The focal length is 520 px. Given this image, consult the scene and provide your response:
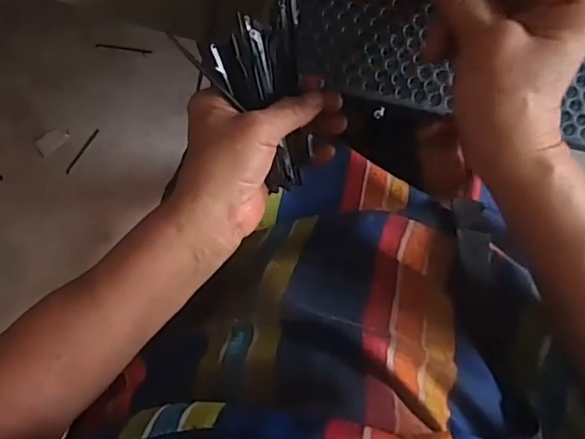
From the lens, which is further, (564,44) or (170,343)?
(170,343)

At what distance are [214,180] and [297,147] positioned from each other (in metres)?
0.087

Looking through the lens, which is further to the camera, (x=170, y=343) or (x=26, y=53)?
(x=26, y=53)

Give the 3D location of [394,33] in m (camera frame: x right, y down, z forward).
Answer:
(0.072, -0.137, 0.386)

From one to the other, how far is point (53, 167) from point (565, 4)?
906mm

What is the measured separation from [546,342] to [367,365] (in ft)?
0.440

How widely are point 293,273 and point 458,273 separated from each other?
0.389 ft

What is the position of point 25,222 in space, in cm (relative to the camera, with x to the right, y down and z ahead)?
(-53.1, 0.8, 97.3)

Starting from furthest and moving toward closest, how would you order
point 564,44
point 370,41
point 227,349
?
1. point 370,41
2. point 227,349
3. point 564,44

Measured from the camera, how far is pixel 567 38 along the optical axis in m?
0.276

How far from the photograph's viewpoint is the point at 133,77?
936 millimetres

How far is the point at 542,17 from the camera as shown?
0.277 meters

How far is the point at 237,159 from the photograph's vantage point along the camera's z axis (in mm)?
309

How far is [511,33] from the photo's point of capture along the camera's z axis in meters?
0.278

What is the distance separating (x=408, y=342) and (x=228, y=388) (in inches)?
4.23

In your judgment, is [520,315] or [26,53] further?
[26,53]

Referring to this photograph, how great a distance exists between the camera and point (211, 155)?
0.307 meters

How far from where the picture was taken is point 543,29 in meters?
0.277

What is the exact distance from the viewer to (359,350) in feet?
1.052

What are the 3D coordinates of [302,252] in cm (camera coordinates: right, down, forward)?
(0.4, 2.1, 39.1)

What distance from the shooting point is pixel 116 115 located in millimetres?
954

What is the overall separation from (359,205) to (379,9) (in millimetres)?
167

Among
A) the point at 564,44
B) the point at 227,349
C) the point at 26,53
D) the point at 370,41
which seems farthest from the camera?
the point at 26,53
